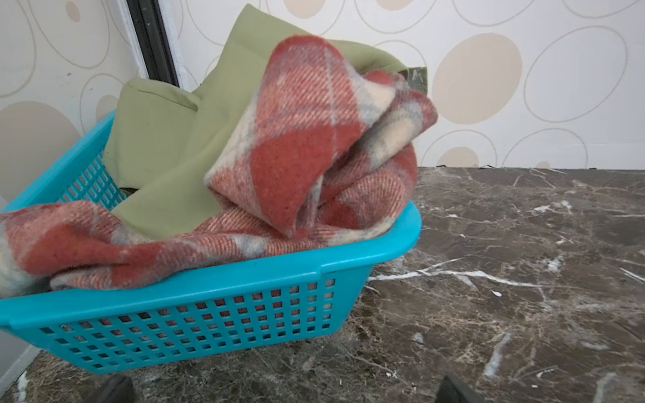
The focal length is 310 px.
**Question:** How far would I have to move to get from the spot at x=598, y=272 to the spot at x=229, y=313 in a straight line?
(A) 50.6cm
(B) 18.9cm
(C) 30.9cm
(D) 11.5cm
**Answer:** (C)

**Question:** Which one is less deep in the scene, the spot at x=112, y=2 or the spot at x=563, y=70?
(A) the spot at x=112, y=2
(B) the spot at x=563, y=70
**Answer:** (A)

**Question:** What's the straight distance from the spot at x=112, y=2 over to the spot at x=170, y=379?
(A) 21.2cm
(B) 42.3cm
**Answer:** (B)

